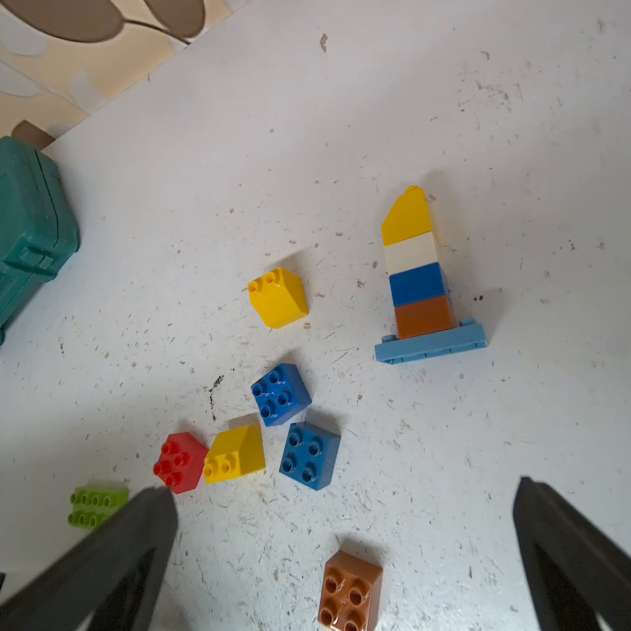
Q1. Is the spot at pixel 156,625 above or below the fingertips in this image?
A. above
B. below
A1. B.

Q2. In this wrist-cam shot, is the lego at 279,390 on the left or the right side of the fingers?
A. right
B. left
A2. B.

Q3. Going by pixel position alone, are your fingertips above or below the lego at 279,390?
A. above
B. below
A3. B.

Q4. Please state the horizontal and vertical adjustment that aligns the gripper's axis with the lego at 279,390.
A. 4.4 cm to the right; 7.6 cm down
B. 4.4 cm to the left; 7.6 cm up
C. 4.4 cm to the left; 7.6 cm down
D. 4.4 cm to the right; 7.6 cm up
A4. C.

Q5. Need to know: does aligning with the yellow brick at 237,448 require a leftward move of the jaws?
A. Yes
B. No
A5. A.

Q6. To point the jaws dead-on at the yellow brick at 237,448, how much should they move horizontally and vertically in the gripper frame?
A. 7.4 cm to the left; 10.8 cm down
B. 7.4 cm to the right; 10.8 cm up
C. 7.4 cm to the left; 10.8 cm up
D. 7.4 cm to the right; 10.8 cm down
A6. A.

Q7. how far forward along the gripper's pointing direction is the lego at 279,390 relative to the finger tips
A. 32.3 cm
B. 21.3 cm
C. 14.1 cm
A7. C.

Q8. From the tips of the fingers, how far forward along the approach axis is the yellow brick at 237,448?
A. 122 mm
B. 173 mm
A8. A.

